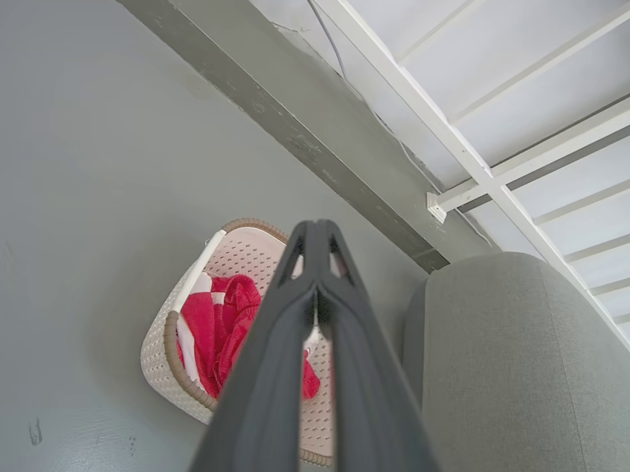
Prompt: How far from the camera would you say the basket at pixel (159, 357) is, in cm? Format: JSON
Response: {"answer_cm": 36.3}

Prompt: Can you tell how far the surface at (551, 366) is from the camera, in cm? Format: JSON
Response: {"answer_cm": 52.0}

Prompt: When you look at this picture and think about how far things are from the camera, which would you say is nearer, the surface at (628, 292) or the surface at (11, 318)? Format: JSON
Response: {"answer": "surface at (11, 318)"}

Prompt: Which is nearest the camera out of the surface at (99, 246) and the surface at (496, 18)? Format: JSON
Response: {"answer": "surface at (99, 246)"}

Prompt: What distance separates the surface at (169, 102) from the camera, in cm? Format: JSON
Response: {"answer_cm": 62.0}

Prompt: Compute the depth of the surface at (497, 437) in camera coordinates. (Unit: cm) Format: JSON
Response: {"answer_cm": 49.1}

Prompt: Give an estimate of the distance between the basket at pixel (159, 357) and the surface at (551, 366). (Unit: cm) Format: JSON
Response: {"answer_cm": 51.3}

